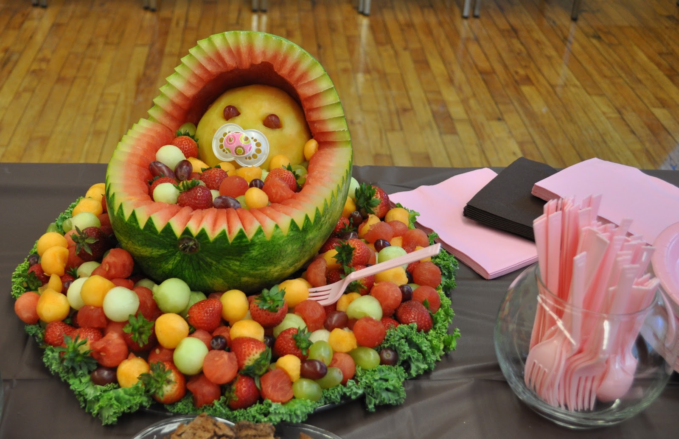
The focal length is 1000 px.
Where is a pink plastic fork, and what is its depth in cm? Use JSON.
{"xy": [341, 285], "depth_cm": 101.1}
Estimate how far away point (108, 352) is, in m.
0.928
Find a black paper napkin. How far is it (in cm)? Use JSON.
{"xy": [511, 199], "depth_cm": 118.6}
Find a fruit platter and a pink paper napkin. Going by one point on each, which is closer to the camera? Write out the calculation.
Fruit platter: at (235, 255), depth ≈ 98.8 cm
Pink paper napkin: at (465, 230), depth ≈ 117.1 cm
Comparison: 98.8 < 117.1
Answer: fruit platter
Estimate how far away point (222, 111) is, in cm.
114.2
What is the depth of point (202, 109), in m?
1.185
